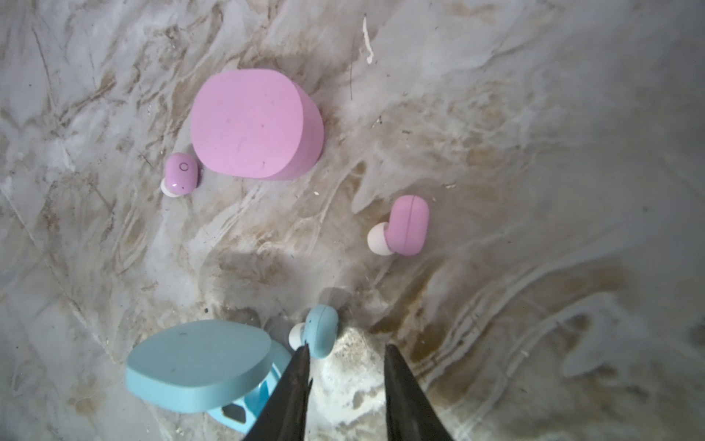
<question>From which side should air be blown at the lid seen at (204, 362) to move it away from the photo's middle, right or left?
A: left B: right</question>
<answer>B</answer>
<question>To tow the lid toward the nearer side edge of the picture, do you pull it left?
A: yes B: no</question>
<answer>A</answer>
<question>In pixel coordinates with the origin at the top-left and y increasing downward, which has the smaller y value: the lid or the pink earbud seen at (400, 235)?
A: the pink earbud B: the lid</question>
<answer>A</answer>
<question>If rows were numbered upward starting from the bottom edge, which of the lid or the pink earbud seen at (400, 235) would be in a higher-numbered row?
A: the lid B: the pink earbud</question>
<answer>B</answer>
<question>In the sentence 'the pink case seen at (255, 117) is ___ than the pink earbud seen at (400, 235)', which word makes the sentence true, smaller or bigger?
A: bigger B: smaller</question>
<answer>A</answer>
